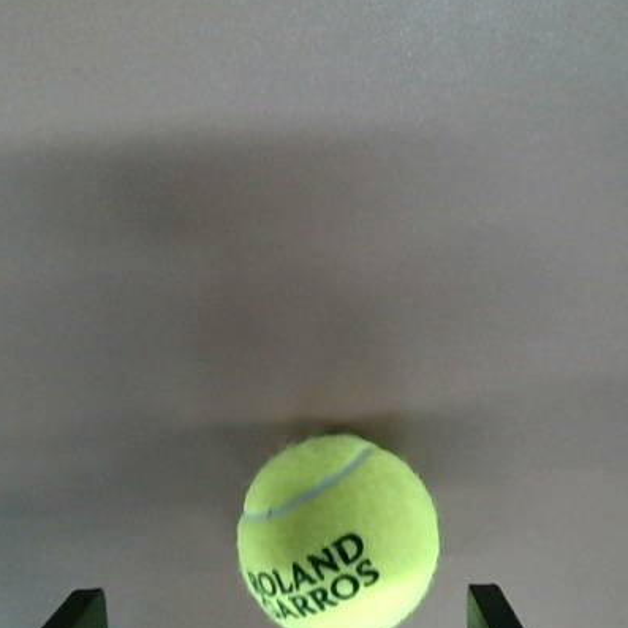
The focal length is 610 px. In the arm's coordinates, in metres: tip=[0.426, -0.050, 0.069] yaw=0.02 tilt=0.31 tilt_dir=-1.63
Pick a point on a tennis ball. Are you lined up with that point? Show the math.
Tennis ball: pixel (340, 541)
Spot straight below the gripper: (291, 560)
Error right in the image: about 0.014 m
Error up in the image: about 0.006 m
Image right, in the arm's axes = (cos(yaw), sin(yaw)) = (cos(0.02), sin(0.02)) = (1.000, 0.020)
Image up, in the arm's axes = (-sin(yaw), cos(yaw)) = (-0.020, 1.000)
Move = error right * image right + error up * image up = 0.014 * (1.000, 0.020) + 0.006 * (-0.020, 1.000) = (0.014, 0.006) m
New position = tip + move = (0.426, -0.050) + (0.014, 0.006) = (0.440, -0.044) m
Distance to move = sqrt(0.014^2 + 0.006^2) = 0.015 m
Lined up (within 0.02 m)? 0.015 < 0.02, so yes
